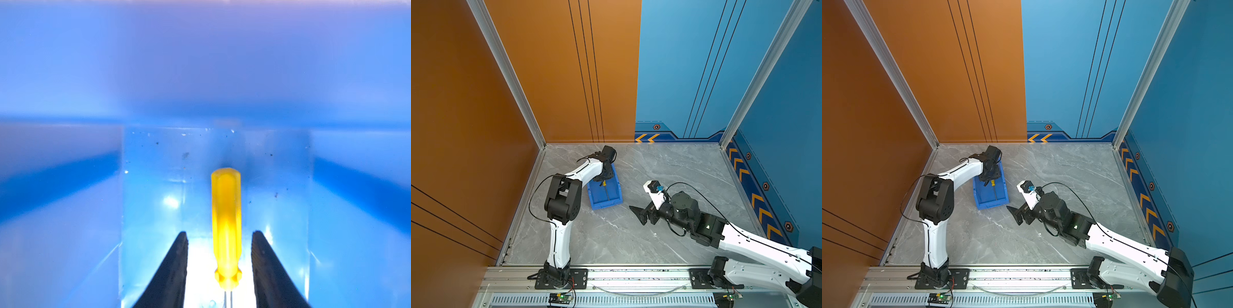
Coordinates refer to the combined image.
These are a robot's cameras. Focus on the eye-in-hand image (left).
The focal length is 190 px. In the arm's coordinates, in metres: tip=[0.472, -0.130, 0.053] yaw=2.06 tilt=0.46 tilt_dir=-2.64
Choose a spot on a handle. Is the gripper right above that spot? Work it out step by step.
Handle: pixel (226, 225)
Going straight down, the gripper lands at: (220, 224)
Offset right in the image ~ 0.004 m
Offset up in the image ~ -0.001 m
Image right, in the arm's axes = (cos(yaw), sin(yaw)) = (cos(2.06), sin(2.06)) = (-0.470, 0.883)
Image up, in the arm's axes = (-sin(yaw), cos(yaw)) = (-0.883, -0.470)
Move = offset right * image right + offset up * image up = 0.004 * (-0.470, 0.883) + (-0.001) * (-0.883, -0.470) = (-0.001, 0.004) m
New position = tip + move = (0.472, -0.130) + (-0.001, 0.004) = (0.471, -0.126) m
Length of the move = sqrt((-0.001)**2 + 0.004**2) = 0.004 m
Lined up (within 0.02 m)? 0.004 < 0.02, so yes
